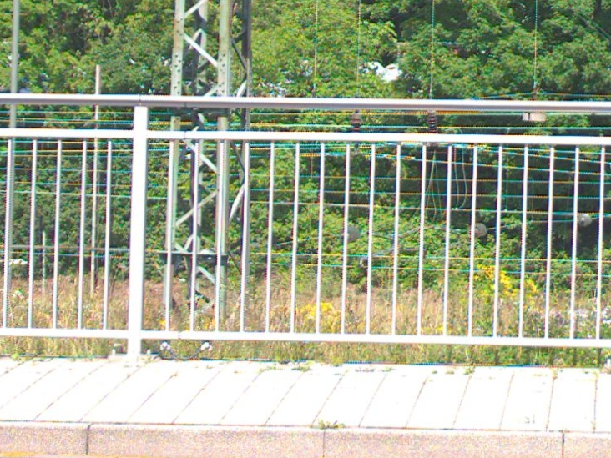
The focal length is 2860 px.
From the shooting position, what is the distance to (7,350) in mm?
15300

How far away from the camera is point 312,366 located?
14087 mm

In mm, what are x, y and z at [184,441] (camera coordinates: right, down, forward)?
(-505, 889, 12122)

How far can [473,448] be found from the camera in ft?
39.3

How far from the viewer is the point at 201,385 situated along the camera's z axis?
13.3m

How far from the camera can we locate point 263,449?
12.1 metres

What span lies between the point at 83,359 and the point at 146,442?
84.2 inches

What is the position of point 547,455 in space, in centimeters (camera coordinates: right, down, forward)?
(101, 94, 1192)

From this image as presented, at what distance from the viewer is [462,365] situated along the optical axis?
14454 mm

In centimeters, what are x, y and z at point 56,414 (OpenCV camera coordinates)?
(-108, 80, 1252)

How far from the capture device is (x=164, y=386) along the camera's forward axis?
13.3m

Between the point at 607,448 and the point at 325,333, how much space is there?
362cm

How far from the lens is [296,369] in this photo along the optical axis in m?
13.9

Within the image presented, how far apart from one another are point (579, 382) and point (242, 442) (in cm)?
219

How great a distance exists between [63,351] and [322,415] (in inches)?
119

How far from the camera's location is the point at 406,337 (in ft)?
46.6
